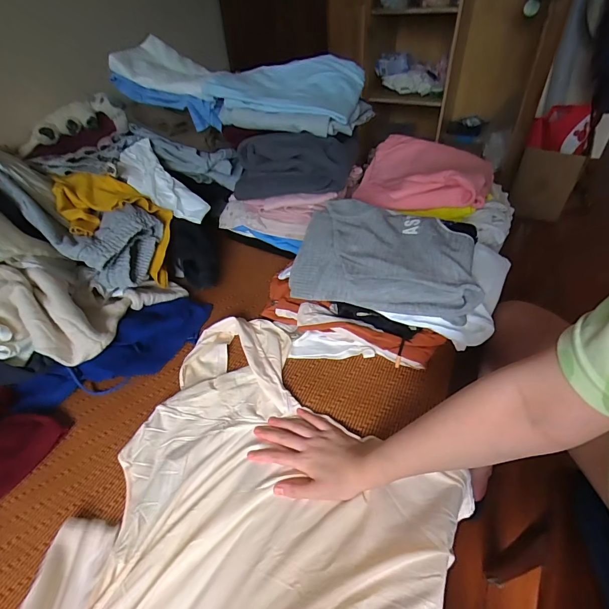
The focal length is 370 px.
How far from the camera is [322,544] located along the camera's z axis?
0.443 meters

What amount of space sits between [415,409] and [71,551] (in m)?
0.482

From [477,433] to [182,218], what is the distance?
2.251 ft

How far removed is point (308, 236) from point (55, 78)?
1.402m

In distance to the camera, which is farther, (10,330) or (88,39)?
(88,39)

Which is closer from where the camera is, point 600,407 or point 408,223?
point 600,407

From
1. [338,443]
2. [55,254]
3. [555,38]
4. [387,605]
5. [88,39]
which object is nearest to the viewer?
[387,605]

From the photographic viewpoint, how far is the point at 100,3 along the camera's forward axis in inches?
41.11

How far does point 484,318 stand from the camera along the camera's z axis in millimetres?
525

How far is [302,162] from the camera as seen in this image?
0.744 m

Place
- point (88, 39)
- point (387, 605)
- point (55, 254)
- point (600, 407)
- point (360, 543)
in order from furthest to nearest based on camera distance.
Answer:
point (88, 39) → point (55, 254) → point (360, 543) → point (387, 605) → point (600, 407)

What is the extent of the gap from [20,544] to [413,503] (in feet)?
1.622

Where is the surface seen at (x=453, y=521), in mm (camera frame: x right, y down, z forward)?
(180, 263, 447)

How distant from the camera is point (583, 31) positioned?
1670 mm

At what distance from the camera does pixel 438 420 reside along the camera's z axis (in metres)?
0.367

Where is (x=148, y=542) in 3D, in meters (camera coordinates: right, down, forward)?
(-0.189, 0.288, 0.446)

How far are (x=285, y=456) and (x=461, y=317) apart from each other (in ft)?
1.012

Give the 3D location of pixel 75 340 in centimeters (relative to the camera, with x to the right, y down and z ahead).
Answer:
(-36.4, 5.8, 58.6)

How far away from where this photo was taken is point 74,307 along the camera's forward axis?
613 mm

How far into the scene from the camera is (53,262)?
0.665 metres

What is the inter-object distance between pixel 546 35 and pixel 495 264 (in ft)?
4.751

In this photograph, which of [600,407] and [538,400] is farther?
[538,400]

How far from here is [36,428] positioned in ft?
1.811
